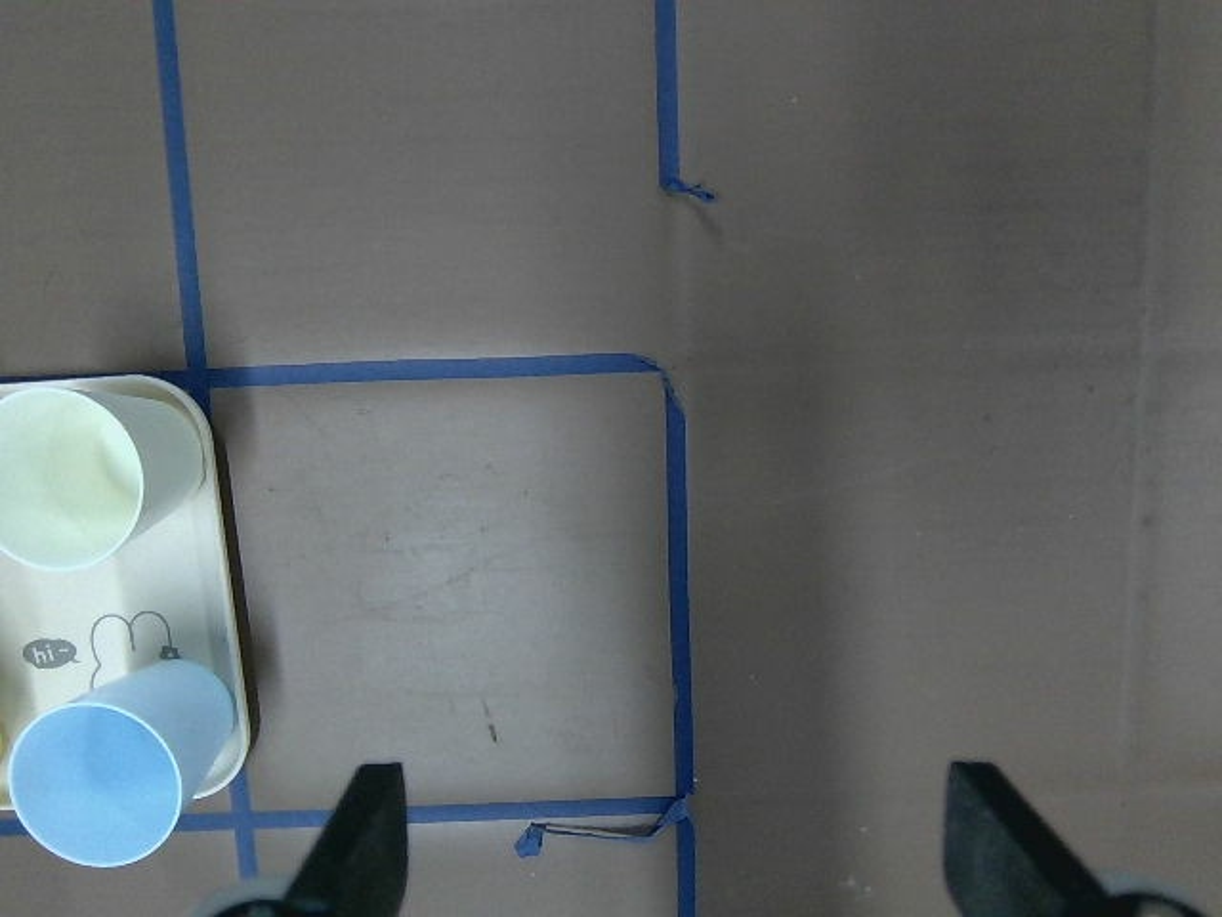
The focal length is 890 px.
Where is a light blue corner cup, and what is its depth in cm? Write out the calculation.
Location: (107, 768)
Edges: (94, 691), (163, 840)
Size in the image = √((163 - 94)² + (840 - 691)²) = 164 px
Actual size ≈ 7.5 cm
Distance = focal length · actual size / size in the image = 890 · 7.5 / 164 = 40.7 cm
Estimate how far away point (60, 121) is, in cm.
43.0
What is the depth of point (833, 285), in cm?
44.3
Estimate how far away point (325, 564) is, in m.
0.463
